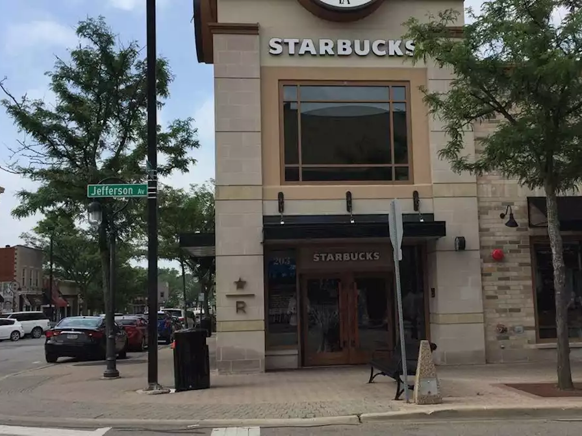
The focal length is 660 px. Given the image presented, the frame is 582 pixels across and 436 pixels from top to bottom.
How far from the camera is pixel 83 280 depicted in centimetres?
6431

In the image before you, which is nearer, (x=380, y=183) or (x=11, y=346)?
(x=380, y=183)

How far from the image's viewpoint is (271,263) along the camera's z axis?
14.8 meters

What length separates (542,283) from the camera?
48.0 ft

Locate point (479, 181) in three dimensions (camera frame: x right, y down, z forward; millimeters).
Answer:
(4230, -809, 14604)

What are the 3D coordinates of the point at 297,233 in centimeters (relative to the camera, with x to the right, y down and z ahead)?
(14, 32, 1333)

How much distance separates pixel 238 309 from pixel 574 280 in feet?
25.0

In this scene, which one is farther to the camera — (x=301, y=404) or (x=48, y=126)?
(x=48, y=126)

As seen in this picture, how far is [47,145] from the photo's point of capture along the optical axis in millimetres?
17578

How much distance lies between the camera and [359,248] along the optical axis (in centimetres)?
1476

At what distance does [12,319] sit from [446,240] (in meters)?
33.0

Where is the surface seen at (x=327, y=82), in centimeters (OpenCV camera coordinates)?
(82, -302, 1464)

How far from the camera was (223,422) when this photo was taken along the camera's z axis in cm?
854

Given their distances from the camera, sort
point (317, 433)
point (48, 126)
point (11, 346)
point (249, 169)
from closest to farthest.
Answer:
point (317, 433), point (249, 169), point (48, 126), point (11, 346)

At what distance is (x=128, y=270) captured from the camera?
68672 mm

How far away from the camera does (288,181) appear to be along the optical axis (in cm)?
1446

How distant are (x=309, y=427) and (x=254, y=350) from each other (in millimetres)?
5711

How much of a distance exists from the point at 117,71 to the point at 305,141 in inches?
234

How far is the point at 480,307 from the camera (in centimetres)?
1419

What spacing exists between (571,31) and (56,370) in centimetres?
1403

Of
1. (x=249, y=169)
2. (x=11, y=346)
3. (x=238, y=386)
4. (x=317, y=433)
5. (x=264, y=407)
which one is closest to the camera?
(x=317, y=433)

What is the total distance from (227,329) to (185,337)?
2.14m

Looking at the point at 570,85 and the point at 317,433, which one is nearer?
the point at 317,433
